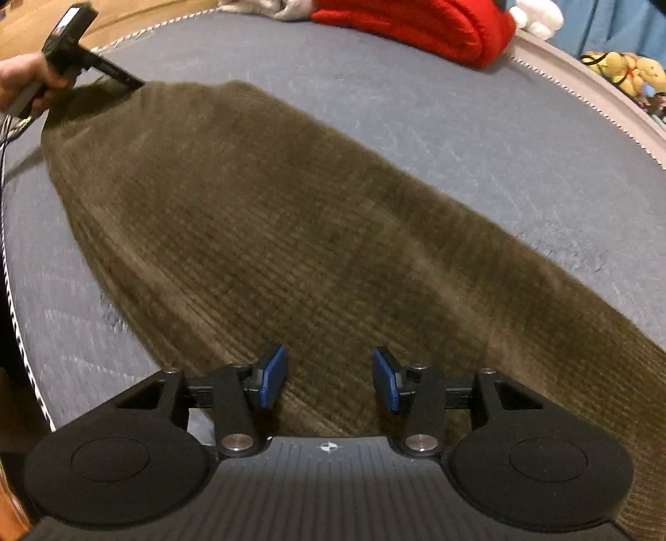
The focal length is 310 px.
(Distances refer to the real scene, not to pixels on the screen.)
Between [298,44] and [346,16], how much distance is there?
0.226 meters

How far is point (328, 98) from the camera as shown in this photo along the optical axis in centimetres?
44.8

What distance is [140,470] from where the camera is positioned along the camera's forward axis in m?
0.042

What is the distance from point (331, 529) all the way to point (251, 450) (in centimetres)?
2.6

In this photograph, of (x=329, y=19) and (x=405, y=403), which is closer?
(x=405, y=403)

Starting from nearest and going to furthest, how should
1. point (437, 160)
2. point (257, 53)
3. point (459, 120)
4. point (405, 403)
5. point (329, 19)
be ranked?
point (405, 403) < point (437, 160) < point (459, 120) < point (257, 53) < point (329, 19)

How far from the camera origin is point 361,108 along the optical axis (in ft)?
1.427

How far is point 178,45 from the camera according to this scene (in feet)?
2.180

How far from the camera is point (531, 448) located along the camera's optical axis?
48mm

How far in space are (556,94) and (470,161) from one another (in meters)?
0.787

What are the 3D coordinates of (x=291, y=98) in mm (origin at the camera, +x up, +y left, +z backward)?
(293, 63, -444)

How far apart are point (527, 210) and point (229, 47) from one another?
788mm

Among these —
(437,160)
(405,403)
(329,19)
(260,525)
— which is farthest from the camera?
(329,19)

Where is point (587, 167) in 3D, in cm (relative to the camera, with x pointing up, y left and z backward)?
(22.9, -53.2, -44.8)

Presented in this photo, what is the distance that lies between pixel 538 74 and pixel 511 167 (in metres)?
0.923

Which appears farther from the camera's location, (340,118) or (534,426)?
(340,118)

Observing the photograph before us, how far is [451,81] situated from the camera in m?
0.555

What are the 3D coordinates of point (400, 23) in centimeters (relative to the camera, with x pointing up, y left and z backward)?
(67.8, -18.6, -60.6)

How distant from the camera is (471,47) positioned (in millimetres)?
550

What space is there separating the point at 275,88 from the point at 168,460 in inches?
22.04

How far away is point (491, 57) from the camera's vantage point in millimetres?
577

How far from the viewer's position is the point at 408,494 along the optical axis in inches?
1.69

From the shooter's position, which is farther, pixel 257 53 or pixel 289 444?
pixel 257 53
